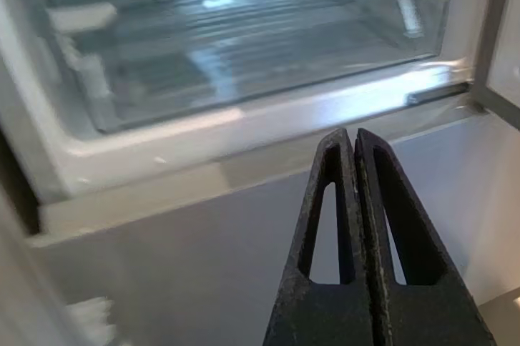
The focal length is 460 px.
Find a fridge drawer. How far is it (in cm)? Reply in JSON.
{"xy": [183, 43], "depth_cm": 48.7}
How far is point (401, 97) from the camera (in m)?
0.621
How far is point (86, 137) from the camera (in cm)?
49.6
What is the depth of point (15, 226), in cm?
53.2
